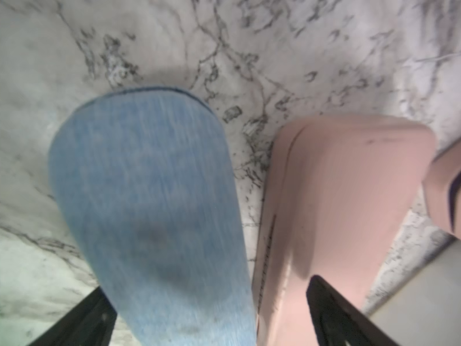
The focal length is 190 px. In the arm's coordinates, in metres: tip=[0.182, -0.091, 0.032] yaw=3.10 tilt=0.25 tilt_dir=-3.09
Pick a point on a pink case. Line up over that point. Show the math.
Pink case: pixel (340, 195)
Spot straight below the gripper: (199, 248)
Gap right in the image ≈ 0.054 m
Gap up in the image ≈ 0.045 m
Image right, in the arm's axes = (cos(yaw), sin(yaw)) = (cos(3.10), sin(3.10)) = (-0.999, 0.042)
Image up, in the arm's axes = (-sin(yaw), cos(yaw)) = (-0.042, -0.999)
Move = gap right × image right + gap up × image up = 0.054 × (-0.999, 0.042) + 0.045 × (-0.042, -0.999) = (-0.056, -0.043) m
Goal = tip + move = (0.182, -0.091) + (-0.056, -0.043) = (0.126, -0.134) m
Distance to move = √((-0.056)² + (-0.043)²) = 0.071 m
Lined up already (within 0.02 m)? 0.071 ≥ 0.02, so no
